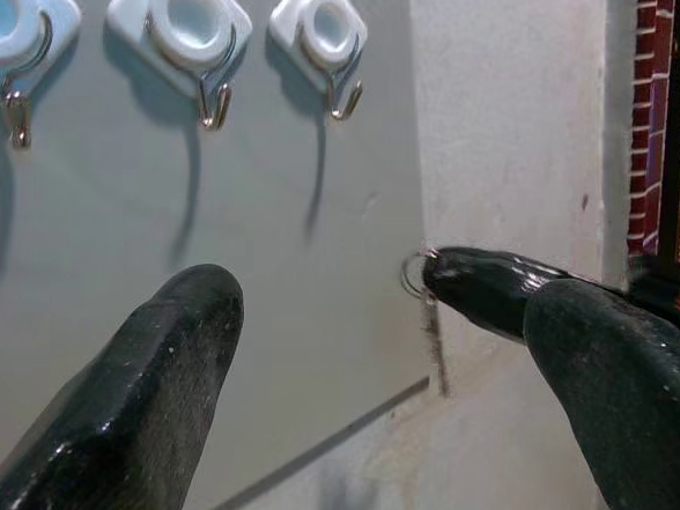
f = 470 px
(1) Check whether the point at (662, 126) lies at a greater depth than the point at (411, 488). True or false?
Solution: True
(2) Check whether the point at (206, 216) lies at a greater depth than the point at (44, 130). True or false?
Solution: True
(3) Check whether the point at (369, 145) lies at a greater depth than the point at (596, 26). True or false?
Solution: False
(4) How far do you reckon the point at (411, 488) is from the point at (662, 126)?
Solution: Around 382 mm
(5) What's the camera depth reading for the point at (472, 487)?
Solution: Around 328 mm
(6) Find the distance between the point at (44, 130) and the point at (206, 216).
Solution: Around 56 mm
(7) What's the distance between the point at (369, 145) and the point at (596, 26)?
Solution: Around 289 mm
